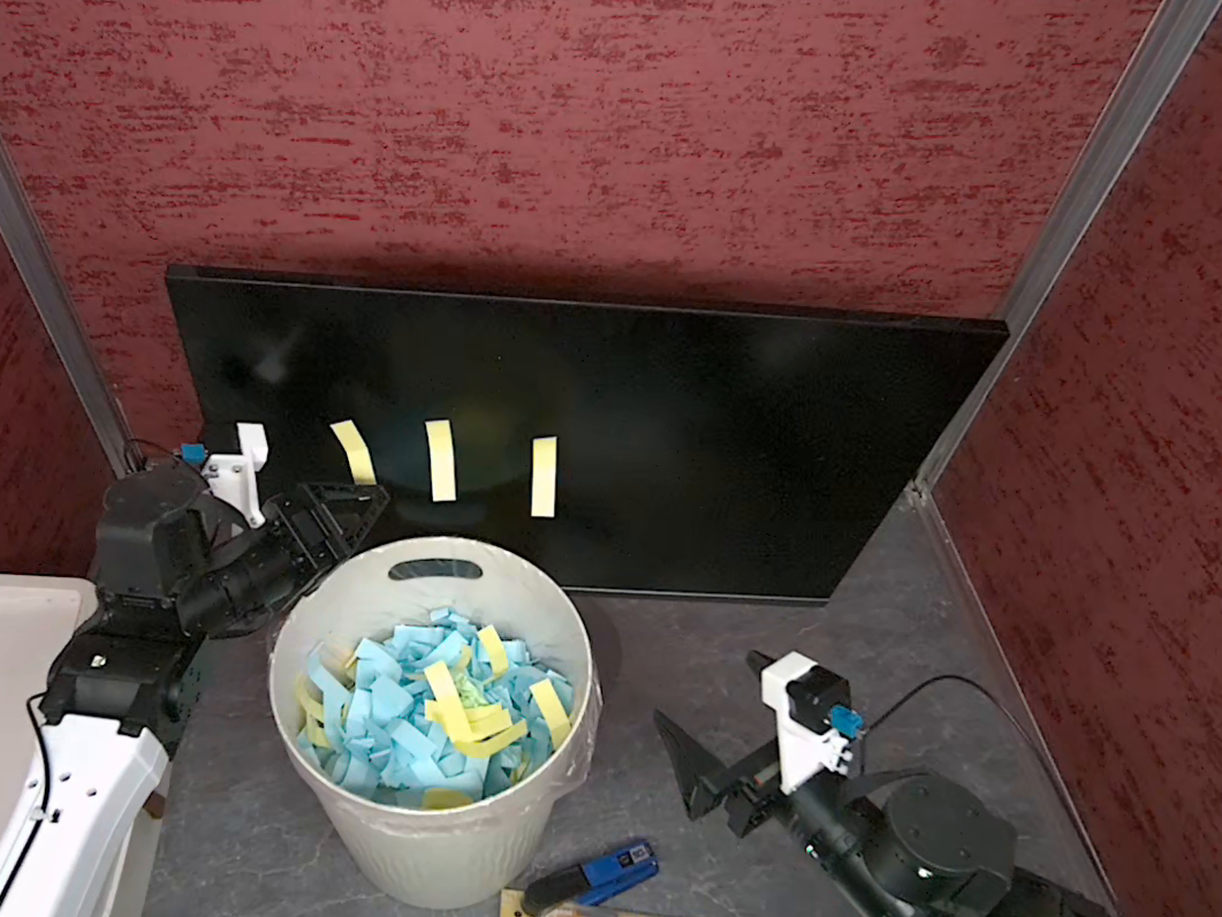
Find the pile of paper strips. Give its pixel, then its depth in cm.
(441, 710), 71.7 cm
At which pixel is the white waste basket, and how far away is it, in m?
(490, 853), 0.712 m
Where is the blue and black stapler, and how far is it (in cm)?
(600, 879), 86.6 cm
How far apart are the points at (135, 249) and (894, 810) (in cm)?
97.7
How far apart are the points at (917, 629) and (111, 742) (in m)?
0.959
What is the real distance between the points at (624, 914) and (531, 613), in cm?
33.2
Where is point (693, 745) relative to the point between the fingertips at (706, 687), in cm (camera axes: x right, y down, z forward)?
-2.4, 3.2, -5.9
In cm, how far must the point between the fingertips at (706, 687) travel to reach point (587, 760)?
11.2
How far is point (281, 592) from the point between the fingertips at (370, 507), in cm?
11.5
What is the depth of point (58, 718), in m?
0.486
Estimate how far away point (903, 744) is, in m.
0.956
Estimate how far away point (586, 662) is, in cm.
67.7
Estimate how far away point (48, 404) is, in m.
1.052
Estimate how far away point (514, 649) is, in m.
0.788
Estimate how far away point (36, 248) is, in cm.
97.6
